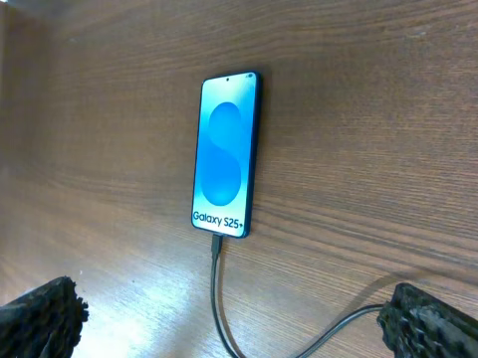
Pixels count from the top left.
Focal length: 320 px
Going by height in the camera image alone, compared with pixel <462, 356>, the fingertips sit higher.
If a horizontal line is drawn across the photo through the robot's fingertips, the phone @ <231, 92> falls above it.
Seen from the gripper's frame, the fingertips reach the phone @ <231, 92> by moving 0.6 centimetres to the left, 1.6 centimetres up and 25.1 centimetres forward.
